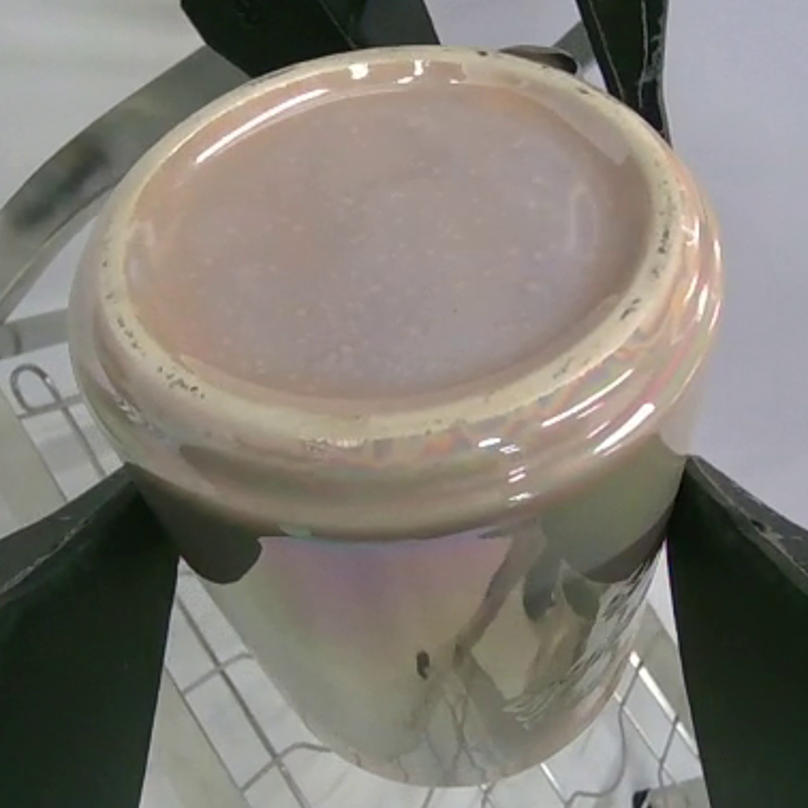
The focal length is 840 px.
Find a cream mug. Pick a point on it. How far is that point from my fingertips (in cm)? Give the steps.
Where the fingertips would meet: at (430, 473), depth: about 14.9 cm
Cream mug: at (396, 304), depth: about 9.7 cm
Forward = object depth - fingertip depth = 9.7 - 14.9 = -5.2 cm
Right of the fingertips: about -0.3 cm
Down from the fingertips: about -2.7 cm
Straight-line distance = sqrt(forward^2 + right^2 + down^2) = sqrt((-5.2)^2 + (-0.3)^2 + (-2.7)^2) = 5.9 cm
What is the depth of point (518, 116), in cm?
11.6
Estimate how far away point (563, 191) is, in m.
0.105
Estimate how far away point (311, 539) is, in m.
0.095
